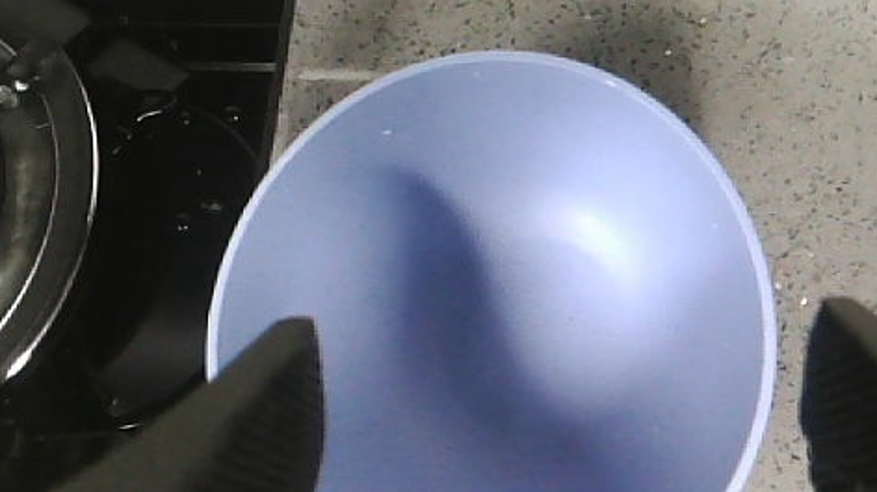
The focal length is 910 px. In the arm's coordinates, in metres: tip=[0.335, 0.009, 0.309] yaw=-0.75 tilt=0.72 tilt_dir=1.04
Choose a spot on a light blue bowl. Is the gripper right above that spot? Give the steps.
Light blue bowl: pixel (497, 316)
Spot straight below the gripper: (671, 410)
Gap right in the picture ~ -0.058 m
Gap up in the picture ~ 0.032 m
Picture right, in the arm's axes = (cos(yaw), sin(yaw)) = (cos(-0.75), sin(-0.75)) = (0.732, -0.682)
Picture up, in the arm's axes = (-sin(yaw), cos(yaw)) = (0.682, 0.732)
Move = gap right * picture right + gap up * picture up = -0.058 * (0.732, -0.682) + 0.032 * (0.682, 0.732) = (-0.021, 0.063) m
Target = tip + move = (0.335, 0.009) + (-0.021, 0.063) = (0.314, 0.072) m
Length of the move = sqrt((-0.021)**2 + 0.063**2) = 0.066 m
Lined up (within 0.02 m)? 0.066 >= 0.02, so no
